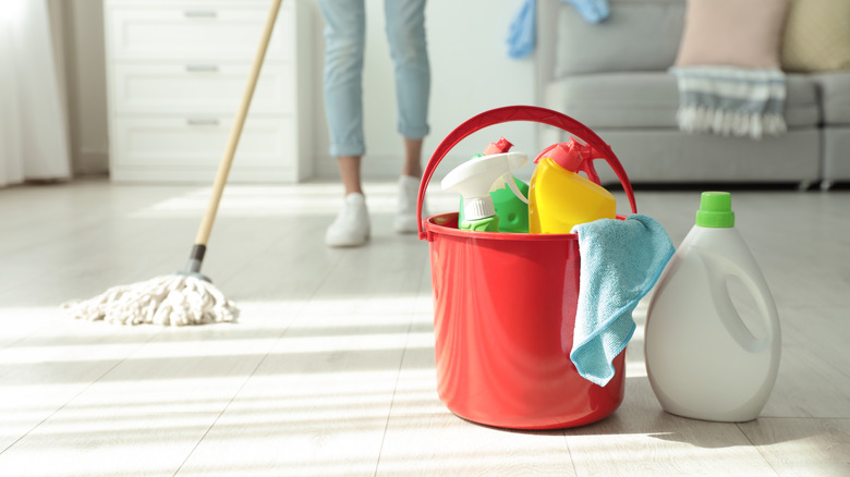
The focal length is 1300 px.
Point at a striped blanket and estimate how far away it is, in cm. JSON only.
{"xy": [731, 100], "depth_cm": 452.8}
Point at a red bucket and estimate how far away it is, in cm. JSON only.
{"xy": [511, 308], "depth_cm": 165.1}
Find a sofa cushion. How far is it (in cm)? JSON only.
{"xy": [654, 100], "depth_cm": 455.7}
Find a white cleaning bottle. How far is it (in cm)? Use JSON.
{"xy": [712, 325], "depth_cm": 165.4}
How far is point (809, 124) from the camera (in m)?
4.57
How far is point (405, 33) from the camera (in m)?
3.12
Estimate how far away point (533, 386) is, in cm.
166.2
